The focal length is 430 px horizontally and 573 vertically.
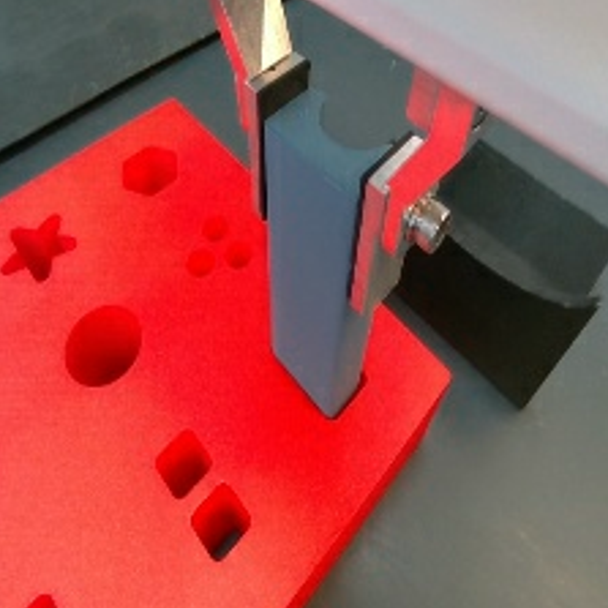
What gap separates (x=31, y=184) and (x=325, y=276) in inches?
8.00

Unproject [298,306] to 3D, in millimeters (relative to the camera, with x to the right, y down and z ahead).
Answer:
(-2, 1, 155)

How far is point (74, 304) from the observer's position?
0.674 ft

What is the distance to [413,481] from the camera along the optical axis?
222 millimetres

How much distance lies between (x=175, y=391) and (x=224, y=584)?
0.065 metres

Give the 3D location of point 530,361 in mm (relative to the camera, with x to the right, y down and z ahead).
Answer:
(120, 23, 226)

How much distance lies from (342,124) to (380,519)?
0.823 feet

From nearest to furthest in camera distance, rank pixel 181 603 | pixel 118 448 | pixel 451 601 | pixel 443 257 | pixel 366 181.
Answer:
pixel 366 181
pixel 181 603
pixel 118 448
pixel 451 601
pixel 443 257

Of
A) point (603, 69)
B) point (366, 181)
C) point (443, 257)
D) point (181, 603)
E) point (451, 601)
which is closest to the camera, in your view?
point (603, 69)

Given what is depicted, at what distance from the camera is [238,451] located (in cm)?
17.4

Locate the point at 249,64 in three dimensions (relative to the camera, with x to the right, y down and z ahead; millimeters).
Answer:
(-15, -51, 121)

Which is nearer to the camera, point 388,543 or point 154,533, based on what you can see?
point 154,533

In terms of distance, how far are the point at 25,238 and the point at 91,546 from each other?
14.2 cm

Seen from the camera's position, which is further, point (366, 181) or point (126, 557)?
point (126, 557)

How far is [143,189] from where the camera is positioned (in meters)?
0.271

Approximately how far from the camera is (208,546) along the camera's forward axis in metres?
0.184

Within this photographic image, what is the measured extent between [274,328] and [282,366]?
2.1cm

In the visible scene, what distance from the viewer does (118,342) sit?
220 millimetres

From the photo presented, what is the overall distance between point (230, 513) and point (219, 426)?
0.101 feet

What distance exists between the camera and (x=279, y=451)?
0.175 metres

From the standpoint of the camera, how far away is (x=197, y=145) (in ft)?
0.873

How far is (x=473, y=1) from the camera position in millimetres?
67

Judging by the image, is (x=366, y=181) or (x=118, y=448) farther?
(x=118, y=448)
